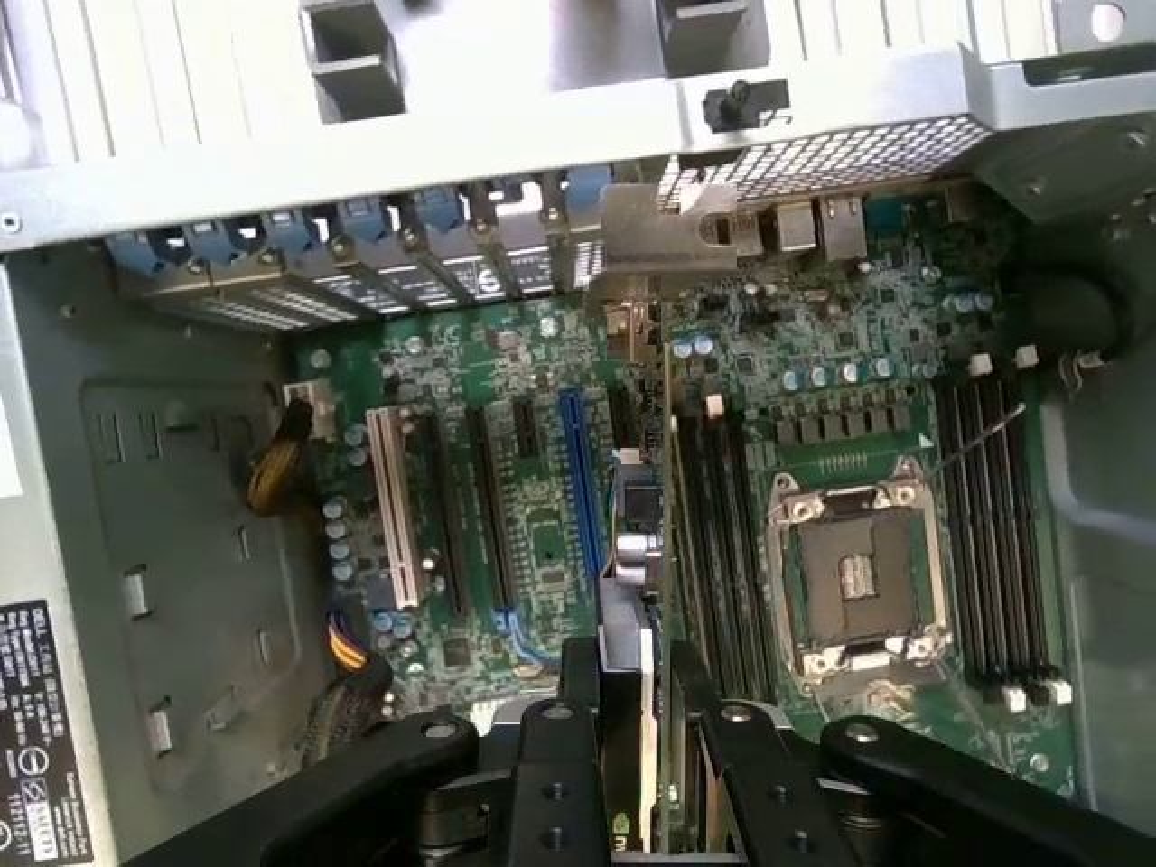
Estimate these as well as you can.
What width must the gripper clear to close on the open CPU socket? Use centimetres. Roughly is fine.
8 centimeters

